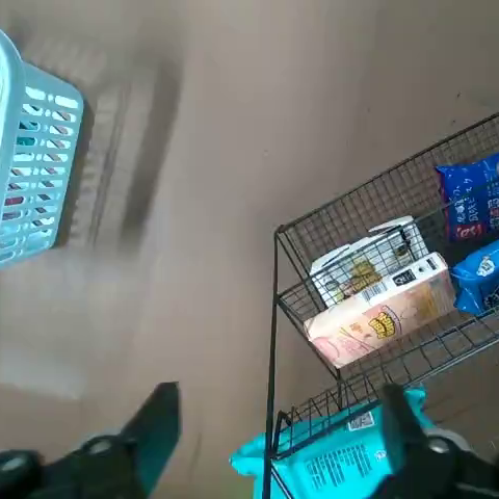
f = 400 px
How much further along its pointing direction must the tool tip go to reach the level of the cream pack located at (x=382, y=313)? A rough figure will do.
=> 10 in
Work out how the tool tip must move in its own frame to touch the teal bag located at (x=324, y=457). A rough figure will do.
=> 1 in right, 3 in down, 2 in forward
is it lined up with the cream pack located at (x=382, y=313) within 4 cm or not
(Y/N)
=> N
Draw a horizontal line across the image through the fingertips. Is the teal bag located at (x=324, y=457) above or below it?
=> below
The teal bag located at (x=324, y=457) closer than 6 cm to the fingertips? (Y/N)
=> N
